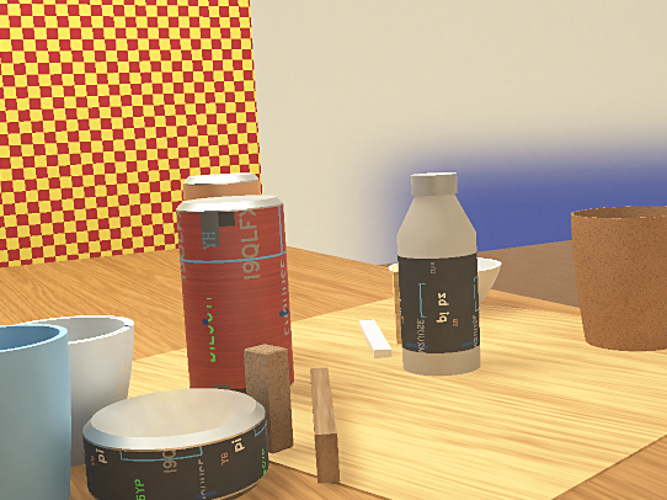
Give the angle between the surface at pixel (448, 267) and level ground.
approximately 90 degrees
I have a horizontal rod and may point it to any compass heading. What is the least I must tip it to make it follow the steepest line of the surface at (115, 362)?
approximately 81 degrees
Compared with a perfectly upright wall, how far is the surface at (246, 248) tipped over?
approximately 0 degrees
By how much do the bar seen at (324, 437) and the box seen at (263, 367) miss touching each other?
approximately 1.1 centimetres
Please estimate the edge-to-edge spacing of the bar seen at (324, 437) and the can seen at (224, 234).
approximately 3.0 centimetres
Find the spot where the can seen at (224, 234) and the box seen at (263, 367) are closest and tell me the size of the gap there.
approximately 7.1 centimetres
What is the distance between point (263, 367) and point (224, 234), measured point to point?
approximately 11.0 centimetres
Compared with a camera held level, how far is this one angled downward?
approximately 7 degrees
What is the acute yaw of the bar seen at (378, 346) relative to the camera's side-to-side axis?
approximately 86 degrees
